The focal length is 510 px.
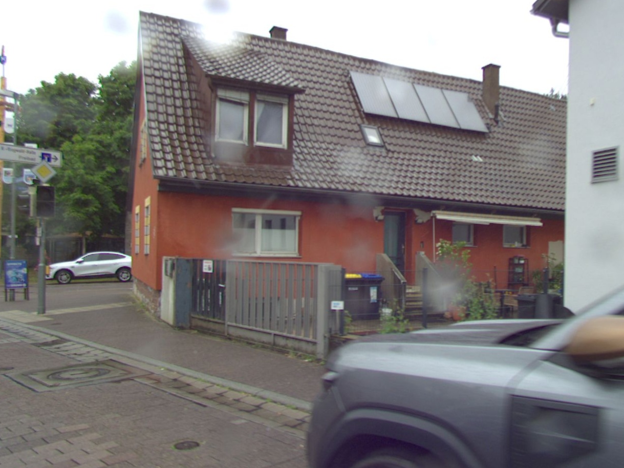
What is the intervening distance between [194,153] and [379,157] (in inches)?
202

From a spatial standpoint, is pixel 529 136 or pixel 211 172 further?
pixel 529 136

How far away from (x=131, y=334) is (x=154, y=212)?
2676 mm

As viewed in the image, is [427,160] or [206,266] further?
[427,160]

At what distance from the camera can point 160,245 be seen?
37.1 ft

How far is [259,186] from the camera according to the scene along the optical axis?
1143 cm

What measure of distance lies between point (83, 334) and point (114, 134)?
28.3 meters

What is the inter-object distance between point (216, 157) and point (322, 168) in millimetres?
2613

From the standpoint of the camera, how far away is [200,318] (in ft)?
32.1

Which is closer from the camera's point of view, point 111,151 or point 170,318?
point 170,318

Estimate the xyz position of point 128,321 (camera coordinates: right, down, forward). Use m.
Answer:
(-4.14, 1.94, 11.98)

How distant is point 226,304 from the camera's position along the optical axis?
30.0 feet

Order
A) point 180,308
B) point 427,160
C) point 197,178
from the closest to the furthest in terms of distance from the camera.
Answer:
point 180,308 < point 197,178 < point 427,160

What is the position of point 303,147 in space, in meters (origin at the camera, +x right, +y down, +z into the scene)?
(-0.21, -2.21, 13.63)

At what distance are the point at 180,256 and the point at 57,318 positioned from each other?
157 inches

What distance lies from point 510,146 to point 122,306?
527 inches

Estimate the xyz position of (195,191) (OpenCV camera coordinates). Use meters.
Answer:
(-2.51, -0.90, 11.45)

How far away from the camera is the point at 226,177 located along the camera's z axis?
1143cm

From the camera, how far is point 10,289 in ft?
85.9

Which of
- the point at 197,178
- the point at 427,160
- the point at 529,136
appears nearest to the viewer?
the point at 197,178

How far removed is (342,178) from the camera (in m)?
12.8

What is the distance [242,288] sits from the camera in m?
8.93

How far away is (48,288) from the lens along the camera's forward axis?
1058 inches
